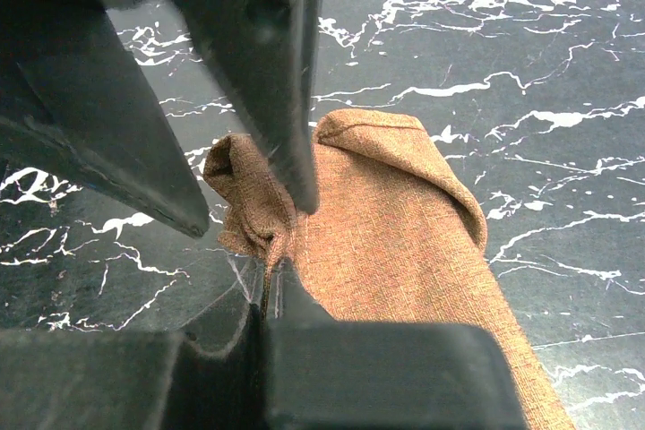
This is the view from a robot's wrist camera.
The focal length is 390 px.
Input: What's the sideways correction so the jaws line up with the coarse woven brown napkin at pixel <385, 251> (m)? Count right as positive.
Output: +0.052
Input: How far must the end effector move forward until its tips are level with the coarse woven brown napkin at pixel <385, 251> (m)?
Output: 0.021
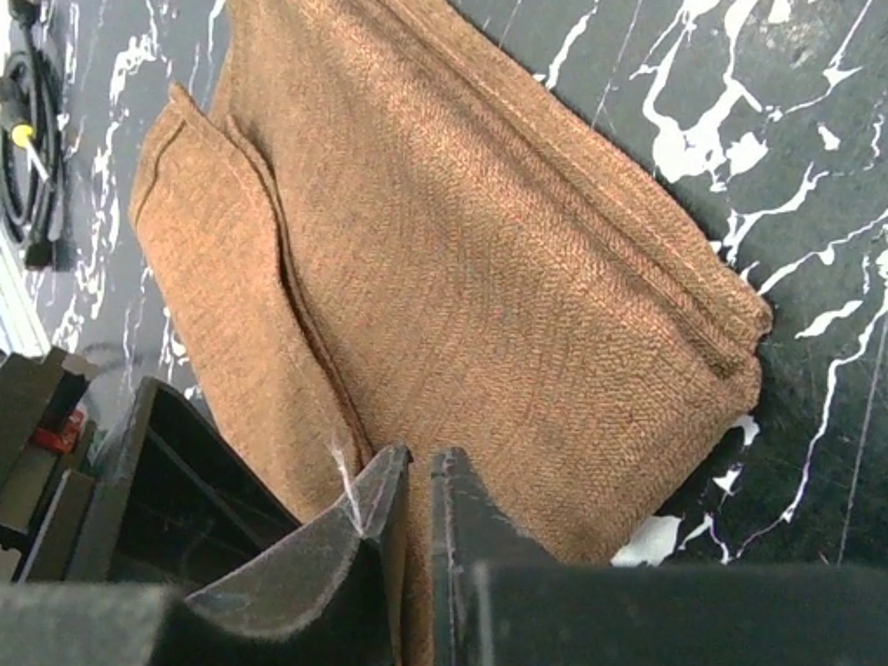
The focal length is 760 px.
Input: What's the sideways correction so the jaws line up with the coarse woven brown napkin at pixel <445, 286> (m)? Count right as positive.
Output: +0.006
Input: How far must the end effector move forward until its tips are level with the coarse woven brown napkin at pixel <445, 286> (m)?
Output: 0.061
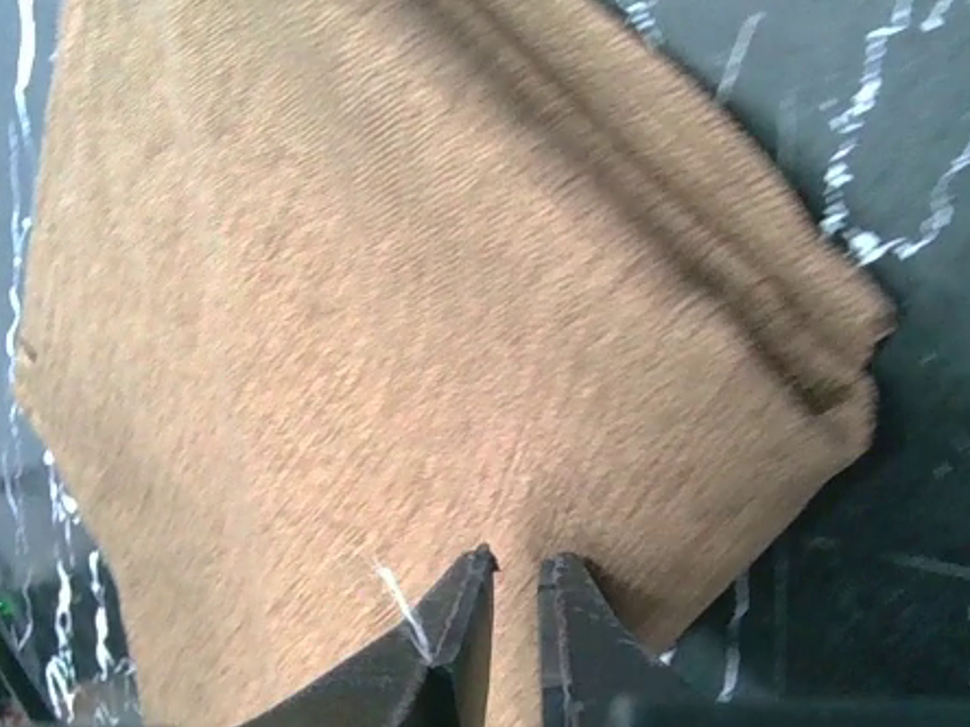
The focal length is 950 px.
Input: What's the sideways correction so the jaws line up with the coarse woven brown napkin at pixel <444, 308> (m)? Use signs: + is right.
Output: -0.012
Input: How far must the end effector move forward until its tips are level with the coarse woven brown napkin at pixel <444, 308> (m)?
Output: 0.047
